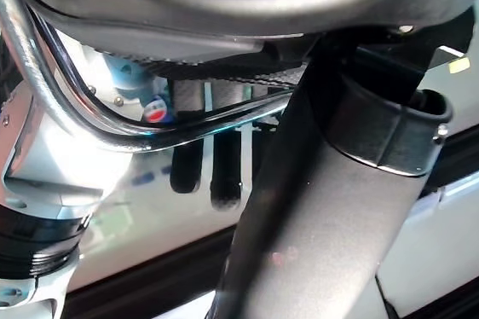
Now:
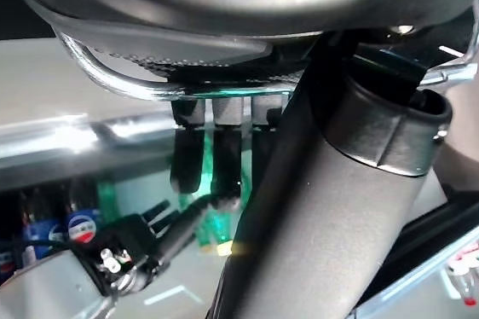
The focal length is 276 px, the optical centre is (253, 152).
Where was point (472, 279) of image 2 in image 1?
out of view
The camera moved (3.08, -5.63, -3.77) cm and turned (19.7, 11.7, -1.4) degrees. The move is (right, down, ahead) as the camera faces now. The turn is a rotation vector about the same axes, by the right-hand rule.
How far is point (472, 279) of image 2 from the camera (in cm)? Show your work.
Match in image 1: out of view, so can't triangulate
Depth by eye ≈ 76.1 cm
